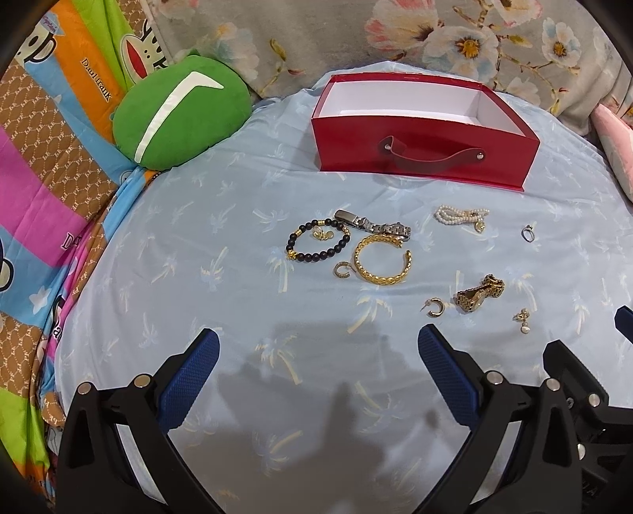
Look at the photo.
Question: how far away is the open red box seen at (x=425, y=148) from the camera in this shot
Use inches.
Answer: Roughly 10.6 inches from the viewpoint.

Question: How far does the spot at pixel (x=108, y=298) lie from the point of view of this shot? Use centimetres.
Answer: Roughly 27.7 centimetres.

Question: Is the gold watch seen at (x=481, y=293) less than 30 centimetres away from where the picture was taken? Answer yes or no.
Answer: Yes.

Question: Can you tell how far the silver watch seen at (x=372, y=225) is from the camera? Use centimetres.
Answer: Approximately 26.4 centimetres.

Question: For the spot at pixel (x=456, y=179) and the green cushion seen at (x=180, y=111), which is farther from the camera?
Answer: Probably the green cushion seen at (x=180, y=111).

